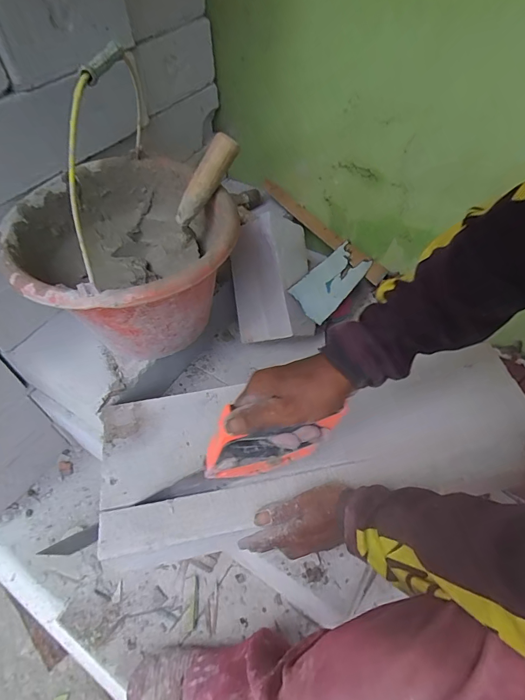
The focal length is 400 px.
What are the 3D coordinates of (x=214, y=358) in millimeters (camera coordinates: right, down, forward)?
(-87, 14, 725)

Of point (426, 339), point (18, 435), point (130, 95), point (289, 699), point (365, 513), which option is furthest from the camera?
point (18, 435)

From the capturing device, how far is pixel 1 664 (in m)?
1.112

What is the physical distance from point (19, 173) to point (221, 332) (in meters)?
0.387

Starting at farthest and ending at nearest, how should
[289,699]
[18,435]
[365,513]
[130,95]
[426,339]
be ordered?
1. [18,435]
2. [130,95]
3. [365,513]
4. [426,339]
5. [289,699]

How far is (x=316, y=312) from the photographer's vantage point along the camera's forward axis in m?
0.618

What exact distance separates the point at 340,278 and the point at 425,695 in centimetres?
60.3

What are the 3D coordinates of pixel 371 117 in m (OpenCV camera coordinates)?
(0.183, -0.392, 0.657)

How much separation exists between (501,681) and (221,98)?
0.918 metres

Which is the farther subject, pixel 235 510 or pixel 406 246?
pixel 406 246

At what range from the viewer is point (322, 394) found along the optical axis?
343mm

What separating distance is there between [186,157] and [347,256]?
37.5 centimetres

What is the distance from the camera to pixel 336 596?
0.513 metres

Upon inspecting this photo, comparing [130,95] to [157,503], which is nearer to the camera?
[157,503]

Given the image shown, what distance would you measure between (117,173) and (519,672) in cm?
67.2

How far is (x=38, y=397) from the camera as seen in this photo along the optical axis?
70.0 centimetres

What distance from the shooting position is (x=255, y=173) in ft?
2.627

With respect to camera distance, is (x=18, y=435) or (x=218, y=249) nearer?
(x=218, y=249)

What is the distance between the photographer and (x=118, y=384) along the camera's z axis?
581 millimetres

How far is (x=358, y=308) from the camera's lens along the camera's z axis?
2.658 feet

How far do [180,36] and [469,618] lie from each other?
32.88 inches

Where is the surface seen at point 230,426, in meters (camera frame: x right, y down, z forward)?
(-0.028, 0.065, 0.344)

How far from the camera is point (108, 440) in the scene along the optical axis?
1.755ft
